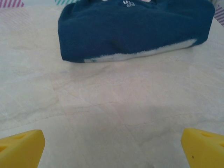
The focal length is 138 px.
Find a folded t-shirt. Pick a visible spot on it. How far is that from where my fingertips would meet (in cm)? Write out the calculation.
Where the fingertips would meet: pixel (112, 136), depth ≈ 9.3 cm
Folded t-shirt: pixel (133, 29), depth ≈ 21.0 cm
Ahead = object depth − fingertip depth = 21.0 − 9.3 = 11.7 cm
Right of the fingertips ≈ 3.3 cm
Down from the fingertips ≈ -11.9 cm
Distance = √(ahead² + right² + down²) = √(11.7² + 3.3² + (-11.9)²) = 17.0 cm
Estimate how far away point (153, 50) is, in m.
0.218
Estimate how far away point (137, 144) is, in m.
0.149
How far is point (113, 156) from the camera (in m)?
0.143
